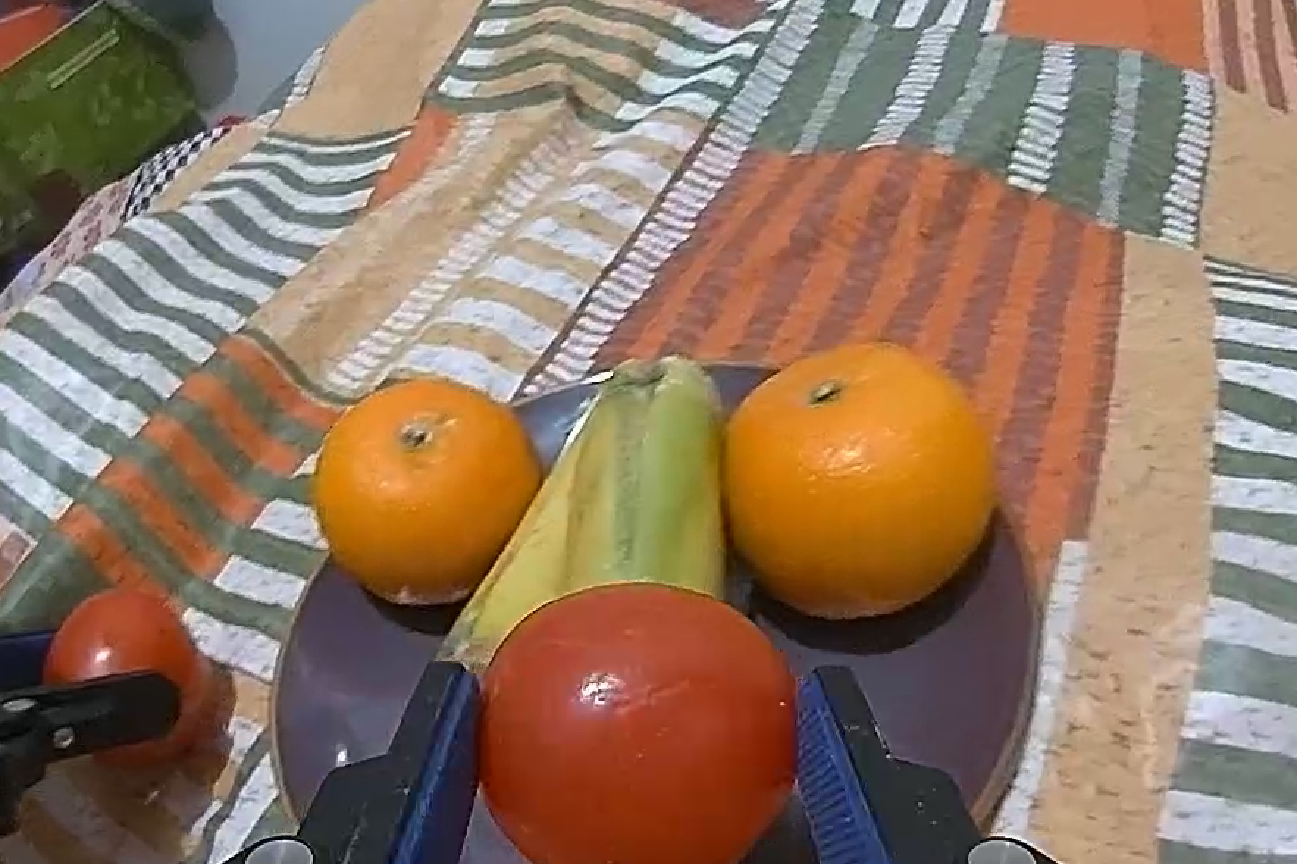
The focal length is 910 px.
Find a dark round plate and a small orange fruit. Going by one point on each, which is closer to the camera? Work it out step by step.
Dark round plate: pixel (946, 667), depth: about 19.8 cm
Small orange fruit: pixel (423, 475), depth: about 22.7 cm
Compare the depths: 19.8 < 22.7
Answer: dark round plate
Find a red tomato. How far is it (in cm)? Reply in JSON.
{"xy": [636, 741], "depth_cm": 10.2}
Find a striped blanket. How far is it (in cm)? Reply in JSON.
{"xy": [1020, 124], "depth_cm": 34.0}
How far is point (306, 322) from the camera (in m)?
0.353
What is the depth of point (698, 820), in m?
0.106
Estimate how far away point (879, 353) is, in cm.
20.7
